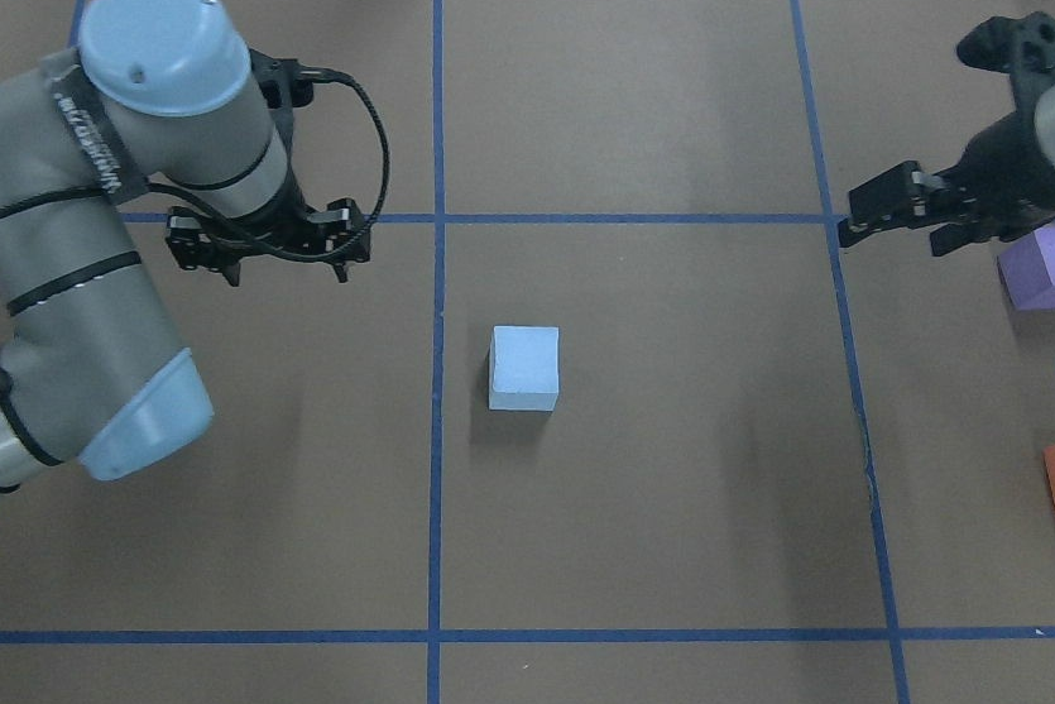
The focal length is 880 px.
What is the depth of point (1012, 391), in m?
0.84
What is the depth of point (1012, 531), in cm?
79.3
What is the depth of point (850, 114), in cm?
94.5
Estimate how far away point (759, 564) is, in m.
0.79
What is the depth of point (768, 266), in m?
0.89
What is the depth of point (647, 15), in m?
0.99
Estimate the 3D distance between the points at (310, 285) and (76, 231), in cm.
40.8
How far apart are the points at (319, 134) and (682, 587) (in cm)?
57.2
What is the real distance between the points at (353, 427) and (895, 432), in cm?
50.6
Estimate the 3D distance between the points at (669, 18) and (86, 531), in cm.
79.9
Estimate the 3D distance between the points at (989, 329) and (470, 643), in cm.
58.4
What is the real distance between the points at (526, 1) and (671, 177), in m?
0.27
